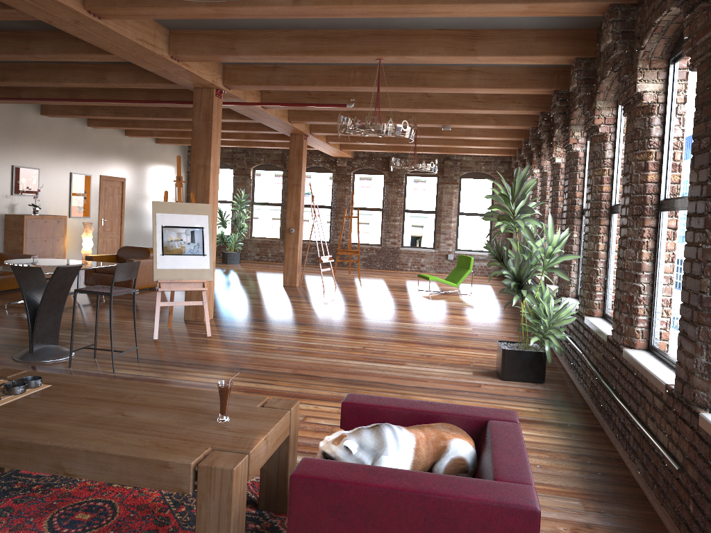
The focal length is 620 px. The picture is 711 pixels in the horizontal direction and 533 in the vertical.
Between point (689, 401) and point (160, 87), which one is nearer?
point (689, 401)

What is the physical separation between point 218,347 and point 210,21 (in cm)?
342

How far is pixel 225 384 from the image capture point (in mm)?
2772

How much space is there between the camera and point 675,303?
12.6 feet

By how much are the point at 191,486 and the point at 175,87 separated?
6.92m

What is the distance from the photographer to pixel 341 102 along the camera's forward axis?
9214mm

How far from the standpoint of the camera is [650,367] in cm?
376

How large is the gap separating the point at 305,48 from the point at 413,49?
3.64ft

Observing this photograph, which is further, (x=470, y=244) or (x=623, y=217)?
(x=470, y=244)

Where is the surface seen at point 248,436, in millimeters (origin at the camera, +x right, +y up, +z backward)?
(-461, -852, -2644)

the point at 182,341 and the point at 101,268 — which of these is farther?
the point at 101,268

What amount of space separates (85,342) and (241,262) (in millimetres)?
10870

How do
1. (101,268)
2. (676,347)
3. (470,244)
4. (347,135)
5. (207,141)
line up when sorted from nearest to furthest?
1. (676,347)
2. (347,135)
3. (207,141)
4. (101,268)
5. (470,244)

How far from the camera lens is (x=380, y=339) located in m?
7.65

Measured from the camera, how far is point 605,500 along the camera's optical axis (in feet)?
11.3

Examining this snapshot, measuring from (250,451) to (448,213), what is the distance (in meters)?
14.6

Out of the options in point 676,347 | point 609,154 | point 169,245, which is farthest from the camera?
point 169,245

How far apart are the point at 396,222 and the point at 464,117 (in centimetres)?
682

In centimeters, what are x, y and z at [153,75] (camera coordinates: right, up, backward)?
(-269, 217, -818)

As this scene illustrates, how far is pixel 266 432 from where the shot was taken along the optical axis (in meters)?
2.70

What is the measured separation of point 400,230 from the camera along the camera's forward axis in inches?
668

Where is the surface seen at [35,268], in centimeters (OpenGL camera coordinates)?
(-316, -30, -607)

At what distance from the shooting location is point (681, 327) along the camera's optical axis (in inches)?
126
